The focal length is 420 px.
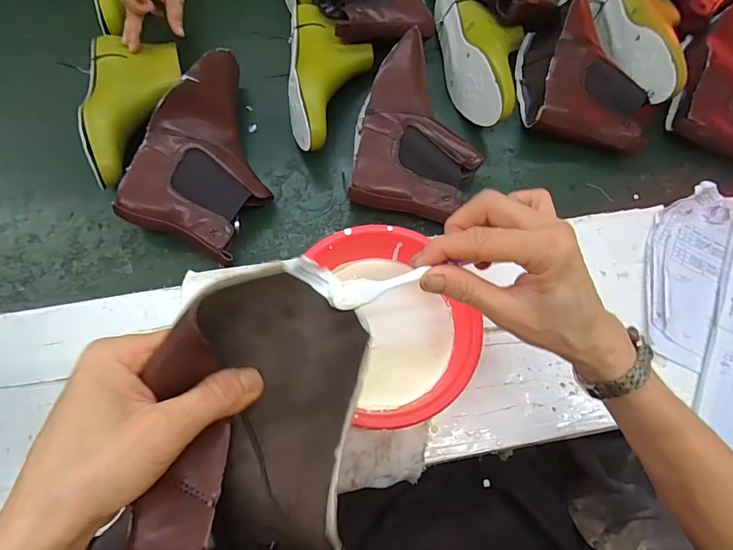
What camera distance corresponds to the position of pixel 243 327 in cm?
25.1

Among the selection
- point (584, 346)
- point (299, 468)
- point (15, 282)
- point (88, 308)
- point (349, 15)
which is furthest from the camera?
point (349, 15)

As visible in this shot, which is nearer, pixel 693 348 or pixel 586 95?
pixel 693 348

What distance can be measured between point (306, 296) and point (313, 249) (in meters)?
0.17

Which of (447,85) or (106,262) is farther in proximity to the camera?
(447,85)

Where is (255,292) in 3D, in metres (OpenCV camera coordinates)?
(-0.066, 0.010, 0.253)

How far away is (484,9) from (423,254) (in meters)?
0.53

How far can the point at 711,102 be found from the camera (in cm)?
58.9

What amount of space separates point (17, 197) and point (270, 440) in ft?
1.85

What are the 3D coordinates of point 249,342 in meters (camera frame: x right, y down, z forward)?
(-0.069, 0.040, 0.252)

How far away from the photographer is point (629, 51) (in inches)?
24.30

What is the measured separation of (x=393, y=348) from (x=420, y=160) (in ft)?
0.81

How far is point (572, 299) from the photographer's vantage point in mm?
260

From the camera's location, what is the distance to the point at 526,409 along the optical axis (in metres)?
0.45

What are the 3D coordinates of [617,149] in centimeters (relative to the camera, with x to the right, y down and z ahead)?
(34.8, -17.4, 58.7)

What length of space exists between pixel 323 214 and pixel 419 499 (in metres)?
0.36

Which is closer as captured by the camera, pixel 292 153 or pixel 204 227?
pixel 204 227

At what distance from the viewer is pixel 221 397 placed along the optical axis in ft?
0.73

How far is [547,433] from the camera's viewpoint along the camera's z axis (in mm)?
443

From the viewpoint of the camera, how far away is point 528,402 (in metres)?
0.45

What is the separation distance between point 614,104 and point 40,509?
0.71m

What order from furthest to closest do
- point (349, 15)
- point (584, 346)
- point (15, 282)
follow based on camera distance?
point (349, 15) → point (15, 282) → point (584, 346)

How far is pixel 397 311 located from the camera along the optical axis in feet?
1.51
